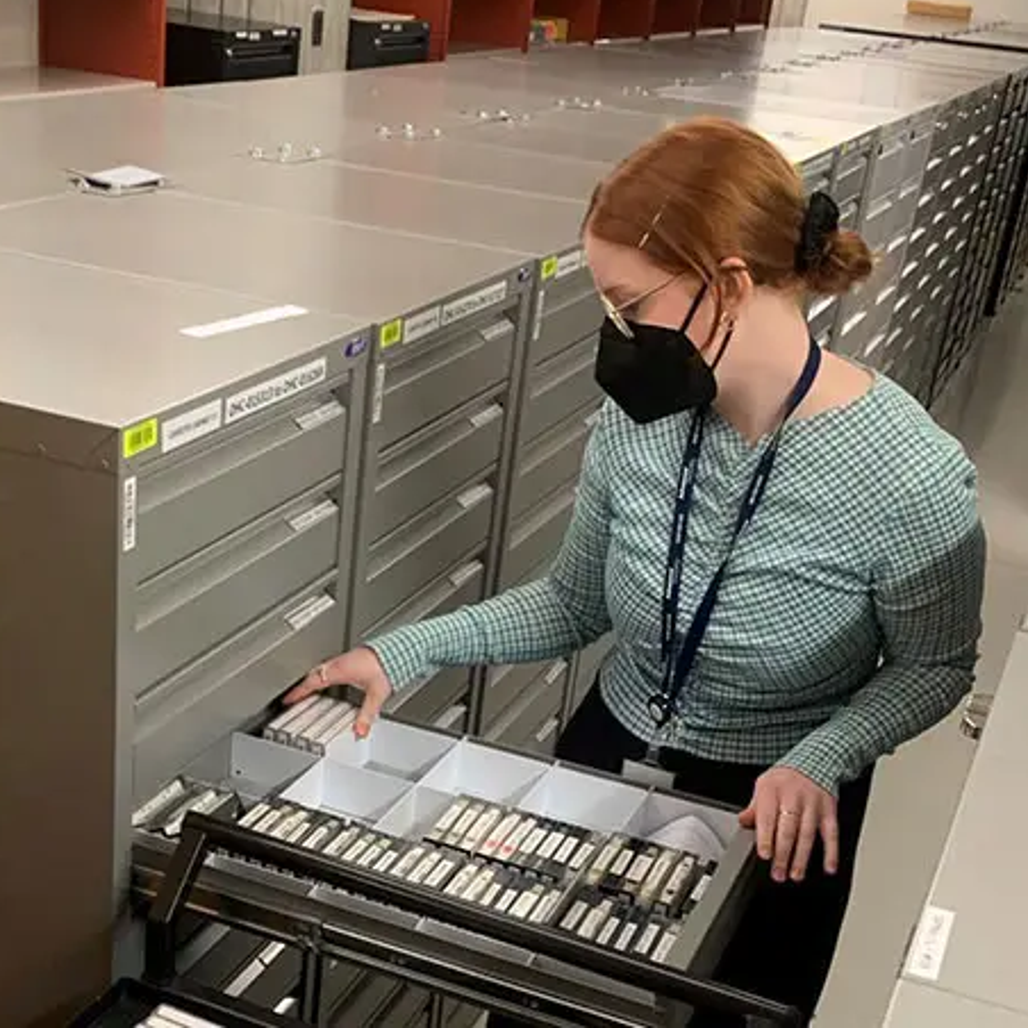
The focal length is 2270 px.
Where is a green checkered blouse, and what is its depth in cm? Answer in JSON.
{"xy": [785, 601], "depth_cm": 233.5}
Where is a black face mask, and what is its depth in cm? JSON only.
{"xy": [656, 369], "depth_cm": 226.2}
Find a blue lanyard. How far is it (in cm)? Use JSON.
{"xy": [681, 540], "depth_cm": 236.6}
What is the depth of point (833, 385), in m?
2.303
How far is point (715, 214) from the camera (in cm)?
220.7
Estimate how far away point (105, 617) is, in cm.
217.9
